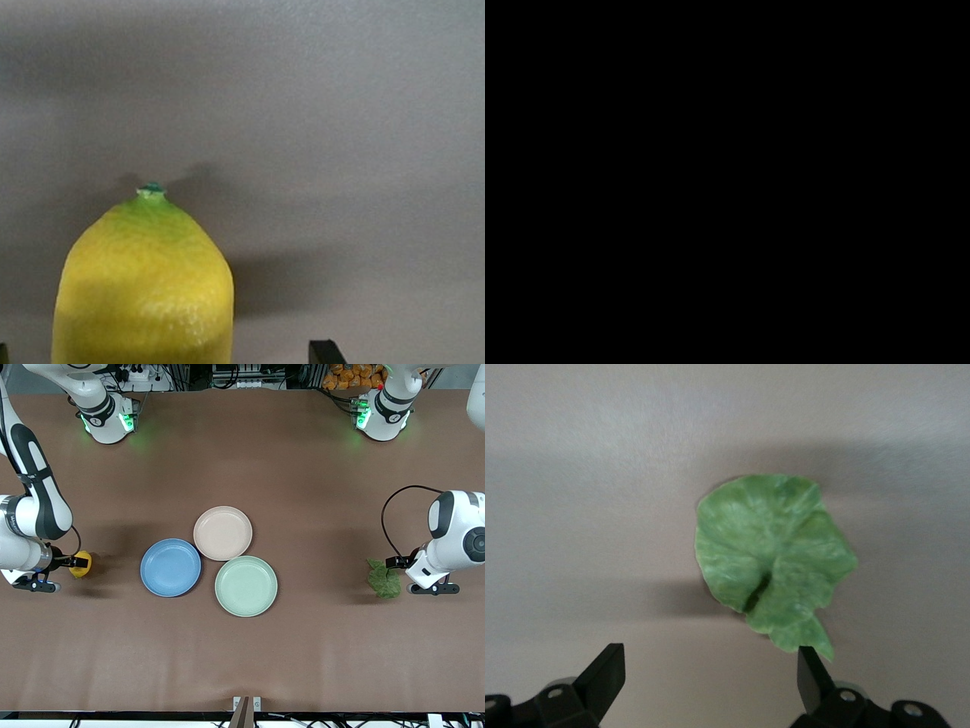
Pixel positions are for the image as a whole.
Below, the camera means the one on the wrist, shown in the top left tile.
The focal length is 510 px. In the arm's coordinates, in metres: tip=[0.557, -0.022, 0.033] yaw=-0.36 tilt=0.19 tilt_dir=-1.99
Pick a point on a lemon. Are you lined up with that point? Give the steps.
Lemon: at (143, 324)
Spot straight below the gripper: (160, 348)
Error right in the image ≈ -0.004 m
Error up in the image ≈ 0.019 m
Image right, in the arm's axes = (cos(yaw), sin(yaw)) = (cos(-0.36), sin(-0.36)) = (0.936, -0.352)
Image up, in the arm's axes = (-sin(yaw), cos(yaw)) = (0.352, 0.936)
Move = error right · image right + error up · image up = -0.004 · (0.936, -0.352) + 0.019 · (0.352, 0.936) = (0.003, 0.019) m
Target = tip + move = (0.557, -0.022) + (0.003, 0.019) = (0.560, -0.003) m
Length of the move = √(0.003² + 0.019²) = 0.019 m
Lined up (within 0.02 m)? 0.019 < 0.02, so yes
